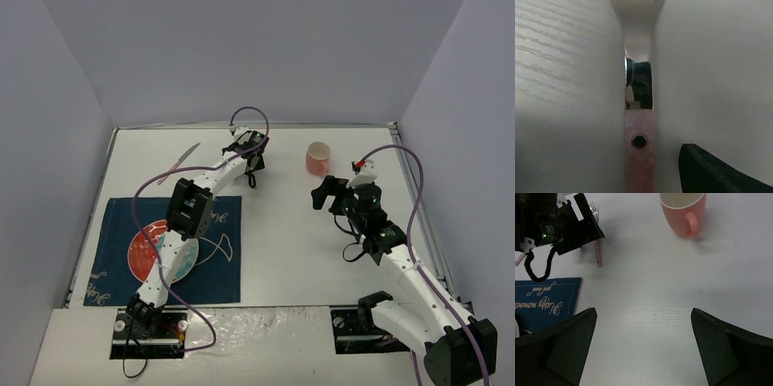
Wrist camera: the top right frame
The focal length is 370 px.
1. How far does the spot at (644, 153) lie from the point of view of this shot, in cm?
Around 14.5 cm
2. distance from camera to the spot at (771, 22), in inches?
Around 5.9 in
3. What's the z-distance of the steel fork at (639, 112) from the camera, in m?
Around 0.144 m
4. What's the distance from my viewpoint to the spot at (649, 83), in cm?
Around 14.3 cm
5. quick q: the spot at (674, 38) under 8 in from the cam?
Yes
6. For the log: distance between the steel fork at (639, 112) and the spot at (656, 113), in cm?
Around 0.8 cm
